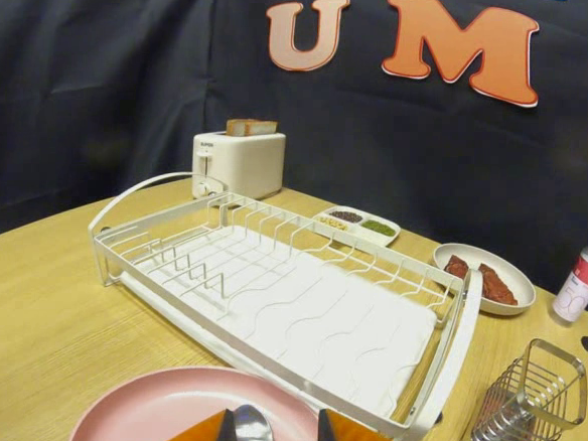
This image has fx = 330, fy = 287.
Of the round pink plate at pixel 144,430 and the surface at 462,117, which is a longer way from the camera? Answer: the surface at 462,117
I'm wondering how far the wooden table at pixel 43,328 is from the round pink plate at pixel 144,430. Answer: around 20.0 centimeters
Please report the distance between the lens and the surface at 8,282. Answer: around 33.3 centimeters
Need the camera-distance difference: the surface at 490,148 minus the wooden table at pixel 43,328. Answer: around 31.6 centimeters
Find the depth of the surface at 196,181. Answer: around 61.0 centimeters
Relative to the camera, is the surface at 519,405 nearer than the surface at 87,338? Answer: yes
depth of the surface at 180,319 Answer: around 28.6 centimeters
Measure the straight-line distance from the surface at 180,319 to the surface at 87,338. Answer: around 10.6 centimeters
